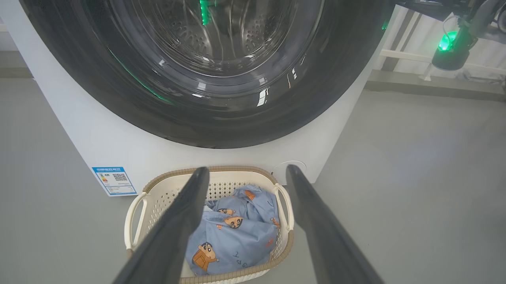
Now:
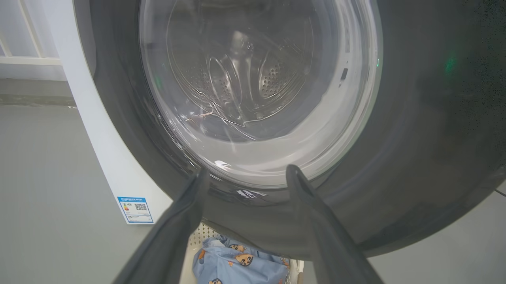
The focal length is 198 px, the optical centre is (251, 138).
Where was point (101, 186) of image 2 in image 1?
[76, 160]
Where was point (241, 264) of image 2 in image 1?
[230, 226]
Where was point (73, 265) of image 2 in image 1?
[53, 241]
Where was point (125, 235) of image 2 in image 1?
[107, 208]
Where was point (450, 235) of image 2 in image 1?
[432, 191]
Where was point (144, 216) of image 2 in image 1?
[125, 187]
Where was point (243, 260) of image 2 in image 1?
[233, 223]
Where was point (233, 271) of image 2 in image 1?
[222, 234]
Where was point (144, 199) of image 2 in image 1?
[122, 169]
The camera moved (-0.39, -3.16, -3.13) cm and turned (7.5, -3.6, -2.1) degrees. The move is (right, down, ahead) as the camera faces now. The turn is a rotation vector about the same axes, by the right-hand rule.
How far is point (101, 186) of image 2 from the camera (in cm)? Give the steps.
In image 1: (76, 160)
Lens distortion: small
Corrected for the turn = (76, 160) rotated by (-7.5, 3.6, 2.1) degrees = (93, 179)
Shift in x = 93 − 101 = -8 px, too small to triangulate
Depth by eye ≈ 63.8 cm
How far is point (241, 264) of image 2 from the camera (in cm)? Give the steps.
In image 1: (230, 226)
Lens distortion: small
Corrected for the turn = (230, 226) rotated by (-7.5, 3.6, 2.1) degrees = (238, 258)
Shift in y = 258 − 264 = -6 px, too small to triangulate
Depth by eye ≈ 39.2 cm
